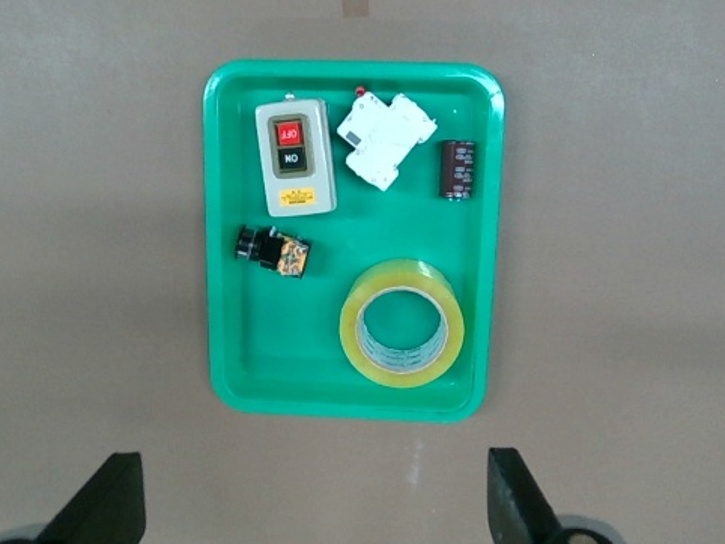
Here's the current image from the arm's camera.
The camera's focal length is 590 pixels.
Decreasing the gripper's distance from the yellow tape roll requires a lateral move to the right.
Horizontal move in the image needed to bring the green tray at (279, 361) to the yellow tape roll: right.
